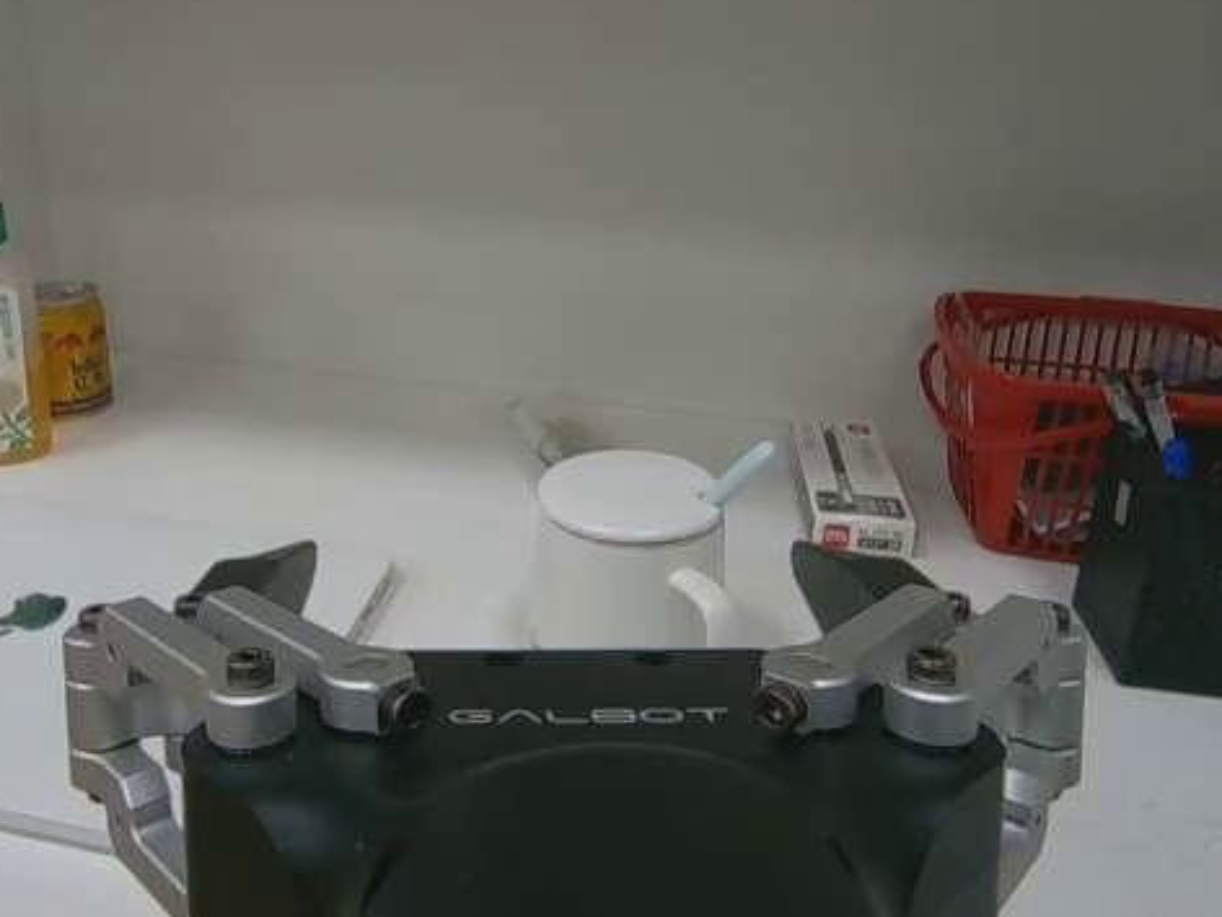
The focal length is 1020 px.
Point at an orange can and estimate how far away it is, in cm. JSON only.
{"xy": [73, 348], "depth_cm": 72.7}
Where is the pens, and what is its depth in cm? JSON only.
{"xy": [1161, 418], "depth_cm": 49.8}
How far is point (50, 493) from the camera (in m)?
0.640
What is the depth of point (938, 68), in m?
0.662
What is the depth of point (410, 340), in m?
0.812
